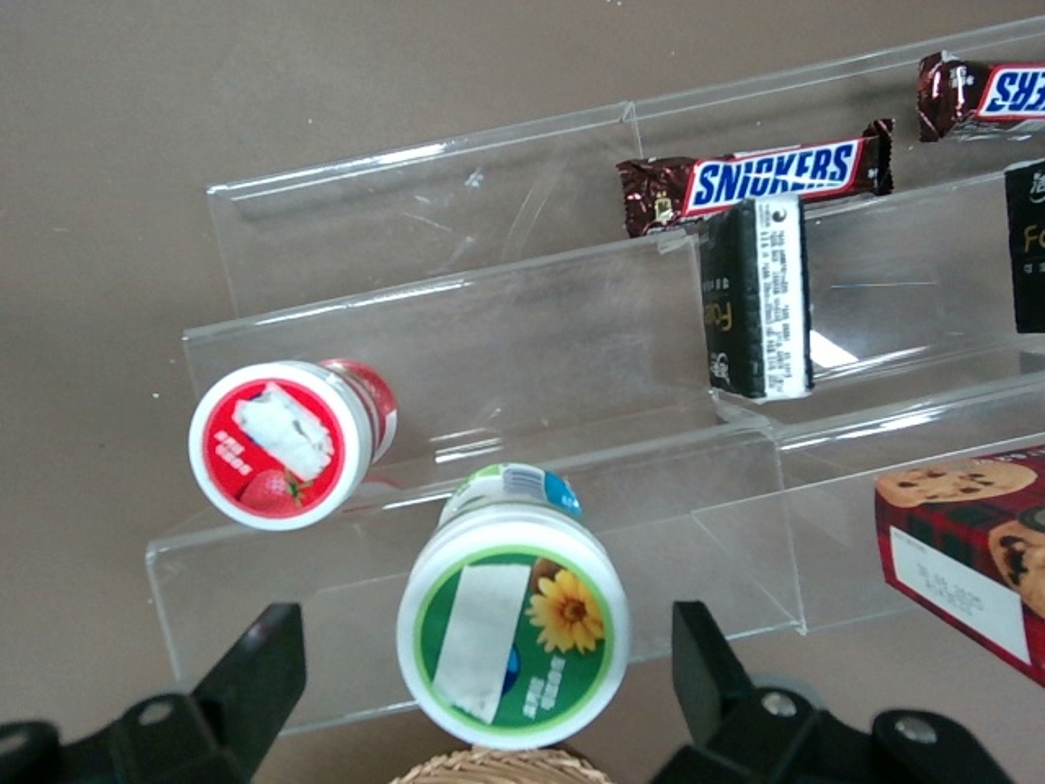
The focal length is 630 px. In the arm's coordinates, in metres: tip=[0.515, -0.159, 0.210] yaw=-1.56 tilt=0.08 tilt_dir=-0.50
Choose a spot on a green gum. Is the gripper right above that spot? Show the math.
Green gum: pixel (515, 624)
Where the gripper would land: (490, 609)
Offset right in the image ≈ 0.006 m
Offset up in the image ≈ 0.002 m
Image right, in the arm's axes = (cos(yaw), sin(yaw)) = (cos(-1.56), sin(-1.56)) = (0.011, -1.000)
Image up, in the arm's axes = (-sin(yaw), cos(yaw)) = (1.000, 0.011)
Move = offset right × image right + offset up × image up = 0.006 × (0.011, -1.000) + 0.002 × (1.000, 0.011) = (0.002, -0.006) m
Target = tip + move = (0.515, -0.159) + (0.002, -0.006) = (0.517, -0.165) m
Length of the move = √(0.002² + (-0.006)²) = 0.006 m
Lined up (within 0.02 m)? 0.006 < 0.02, so yes
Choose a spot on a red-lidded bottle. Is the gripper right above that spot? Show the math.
Red-lidded bottle: pixel (286, 438)
Where the gripper would land: (490, 609)
Offset right in the image ≈ -0.066 m
Offset up in the image ≈ 0.038 m
Image right, in the arm's axes = (cos(yaw), sin(yaw)) = (cos(-1.56), sin(-1.56)) = (0.011, -1.000)
Image up, in the arm's axes = (-sin(yaw), cos(yaw)) = (1.000, 0.011)
Move = offset right × image right + offset up × image up = -0.066 × (0.011, -1.000) + 0.038 × (1.000, 0.011) = (0.037, 0.066) m
Target = tip + move = (0.515, -0.159) + (0.037, 0.066) = (0.552, -0.093) m
Length of the move = √(0.037² + 0.066²) = 0.076 m
Lined up (within 0.02 m)? 0.076 ≥ 0.02, so no
